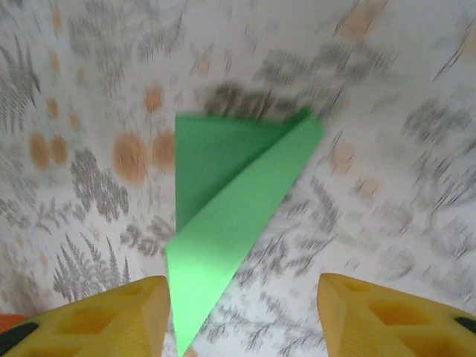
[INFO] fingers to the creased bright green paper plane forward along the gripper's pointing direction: 3.0 in
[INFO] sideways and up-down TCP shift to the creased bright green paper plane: 0.0 in left, 0.4 in up
